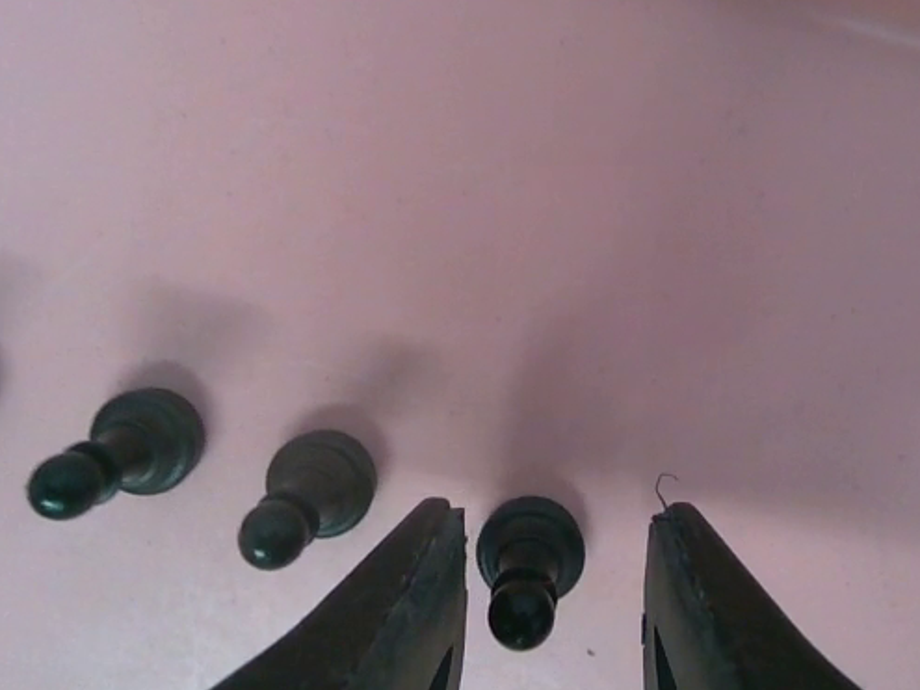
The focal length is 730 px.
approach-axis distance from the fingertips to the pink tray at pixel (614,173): 0.03 meters.
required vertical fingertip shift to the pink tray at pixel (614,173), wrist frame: Up by 0.04 meters.
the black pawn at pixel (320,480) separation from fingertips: 0.03 meters.
